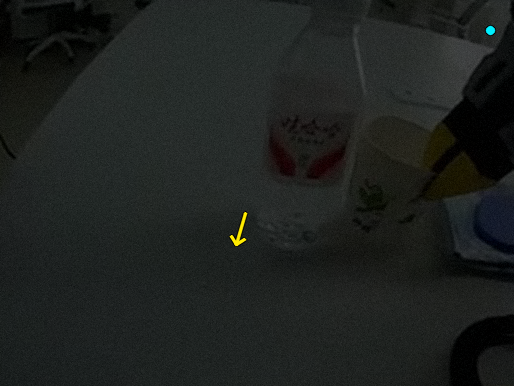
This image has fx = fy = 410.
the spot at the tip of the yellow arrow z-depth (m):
0.287
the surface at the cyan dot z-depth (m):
3.305
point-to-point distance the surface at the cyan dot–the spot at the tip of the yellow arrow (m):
4.093
